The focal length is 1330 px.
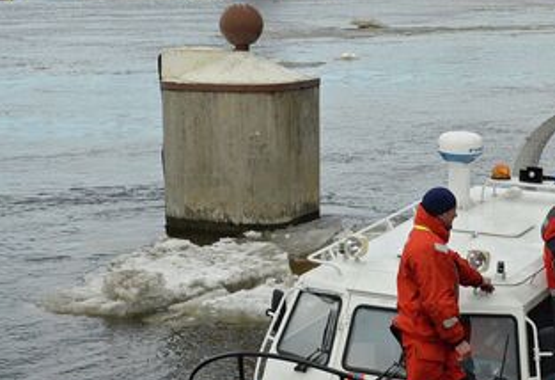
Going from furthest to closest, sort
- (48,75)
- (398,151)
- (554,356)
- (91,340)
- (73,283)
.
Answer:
1. (48,75)
2. (398,151)
3. (73,283)
4. (91,340)
5. (554,356)

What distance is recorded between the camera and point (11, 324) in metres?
16.8

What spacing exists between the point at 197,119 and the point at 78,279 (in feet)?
9.55

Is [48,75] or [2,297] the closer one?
[2,297]

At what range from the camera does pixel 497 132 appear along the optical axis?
33.4 meters

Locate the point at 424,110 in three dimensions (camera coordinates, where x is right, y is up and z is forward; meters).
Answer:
(4.19, 2.25, 37.86)

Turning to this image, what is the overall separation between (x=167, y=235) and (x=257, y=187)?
6.31 feet

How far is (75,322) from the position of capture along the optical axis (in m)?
16.7

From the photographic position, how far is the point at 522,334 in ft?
30.9

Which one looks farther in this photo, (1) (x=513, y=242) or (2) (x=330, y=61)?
(2) (x=330, y=61)

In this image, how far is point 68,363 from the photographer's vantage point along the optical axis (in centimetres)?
1513

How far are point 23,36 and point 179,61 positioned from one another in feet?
192

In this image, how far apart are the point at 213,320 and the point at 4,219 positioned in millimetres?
8421

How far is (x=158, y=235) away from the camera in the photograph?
21423mm

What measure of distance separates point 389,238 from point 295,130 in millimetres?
9004

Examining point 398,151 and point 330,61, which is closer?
point 398,151

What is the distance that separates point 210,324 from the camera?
16086 millimetres

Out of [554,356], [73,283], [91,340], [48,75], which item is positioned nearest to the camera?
[554,356]

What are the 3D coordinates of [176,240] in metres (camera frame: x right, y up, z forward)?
(-1.48, -0.74, 19.66)

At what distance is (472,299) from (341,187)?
15899 millimetres

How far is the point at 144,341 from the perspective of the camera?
15655mm

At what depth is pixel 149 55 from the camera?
60.5m

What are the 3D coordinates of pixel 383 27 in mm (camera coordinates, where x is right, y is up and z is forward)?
(6249, 9527, 78031)
